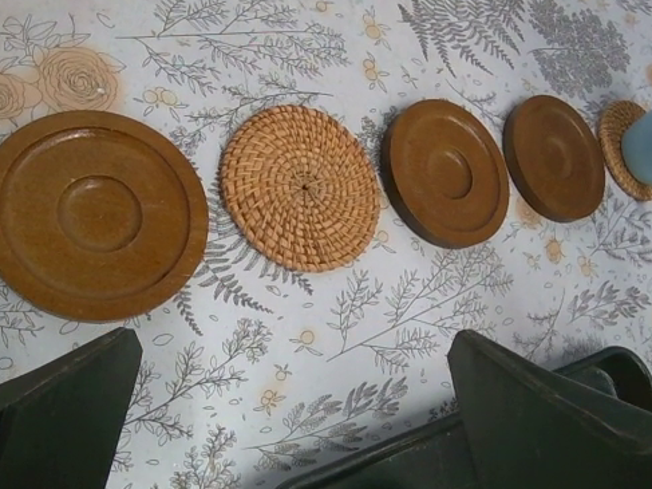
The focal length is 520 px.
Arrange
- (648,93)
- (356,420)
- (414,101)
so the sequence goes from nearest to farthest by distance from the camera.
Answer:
1. (356,420)
2. (414,101)
3. (648,93)

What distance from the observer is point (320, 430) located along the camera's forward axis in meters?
0.291

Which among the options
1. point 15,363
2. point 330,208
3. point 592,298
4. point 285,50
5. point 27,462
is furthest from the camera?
point 592,298

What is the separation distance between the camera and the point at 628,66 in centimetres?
55.0

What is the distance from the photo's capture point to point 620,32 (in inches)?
22.01

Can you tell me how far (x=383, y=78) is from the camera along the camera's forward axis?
383 millimetres

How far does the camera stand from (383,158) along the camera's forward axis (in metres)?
0.358

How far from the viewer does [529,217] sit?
16.51 inches

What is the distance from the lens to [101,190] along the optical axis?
262mm

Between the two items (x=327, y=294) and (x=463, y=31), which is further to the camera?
(x=463, y=31)

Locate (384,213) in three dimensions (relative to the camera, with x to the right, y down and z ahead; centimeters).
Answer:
(3.9, -2.0, 35.2)

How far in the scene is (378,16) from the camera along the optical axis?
0.397 meters

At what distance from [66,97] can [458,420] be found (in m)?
0.287

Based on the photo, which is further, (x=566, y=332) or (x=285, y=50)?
(x=566, y=332)

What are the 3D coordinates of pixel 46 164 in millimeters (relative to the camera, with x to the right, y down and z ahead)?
(-137, -39, 251)

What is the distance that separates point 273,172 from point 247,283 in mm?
70

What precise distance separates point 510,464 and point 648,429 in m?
0.036

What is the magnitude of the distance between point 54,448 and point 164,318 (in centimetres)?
17.4

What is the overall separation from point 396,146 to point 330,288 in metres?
0.110

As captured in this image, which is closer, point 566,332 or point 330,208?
point 330,208

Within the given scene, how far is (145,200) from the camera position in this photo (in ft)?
0.885

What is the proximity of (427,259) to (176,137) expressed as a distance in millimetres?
182

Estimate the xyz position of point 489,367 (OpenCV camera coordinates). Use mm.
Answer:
(38, 28, 120)
